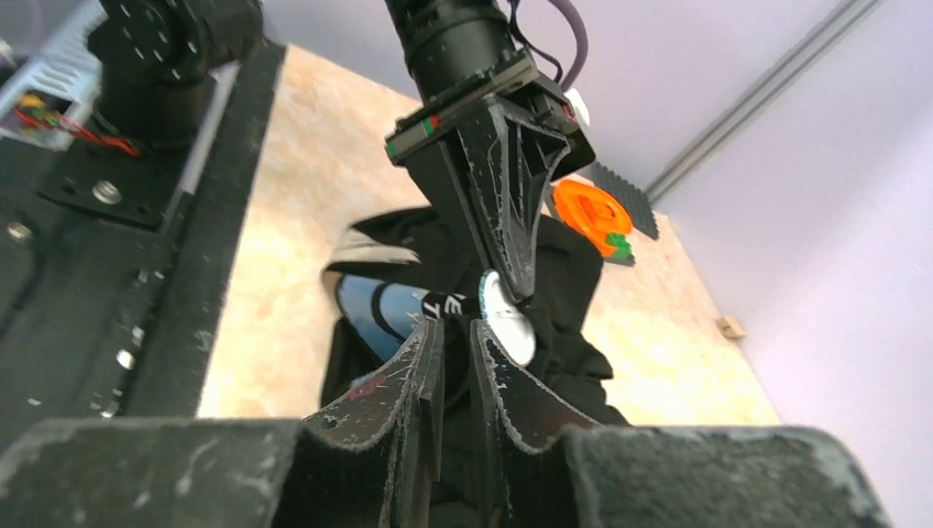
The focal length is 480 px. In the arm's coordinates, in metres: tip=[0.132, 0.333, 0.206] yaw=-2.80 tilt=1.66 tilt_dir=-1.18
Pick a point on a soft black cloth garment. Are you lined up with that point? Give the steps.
Soft black cloth garment: pixel (403, 252)
Spot straight below the gripper: (269, 520)
Offset right in the image ≈ 0.046 m
Offset up in the image ≈ 0.221 m
Image right, in the arm's axes = (cos(yaw), sin(yaw)) = (cos(-2.80), sin(-2.80)) = (-0.942, -0.335)
Image up, in the arm's axes = (-sin(yaw), cos(yaw)) = (0.335, -0.942)
Move = offset right × image right + offset up × image up = 0.046 × (-0.942, -0.335) + 0.221 × (0.335, -0.942) = (0.031, -0.224) m
Target = tip + move = (0.132, 0.333) + (0.031, -0.224) = (0.163, 0.109) m
Distance to move = √(0.031² + (-0.224)²) = 0.226 m
Lined up (within 0.02 m)? 0.226 ≥ 0.02, so no
